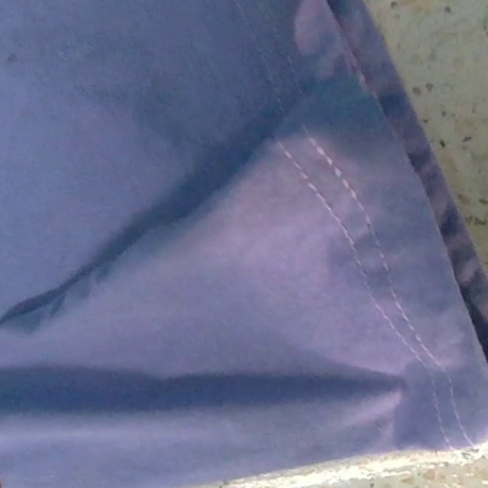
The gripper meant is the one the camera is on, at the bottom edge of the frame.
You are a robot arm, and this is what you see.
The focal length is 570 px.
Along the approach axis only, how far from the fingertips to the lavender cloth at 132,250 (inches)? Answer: Roughly 3.6 inches.
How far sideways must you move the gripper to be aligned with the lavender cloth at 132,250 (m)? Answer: About 0.045 meters left, I think.
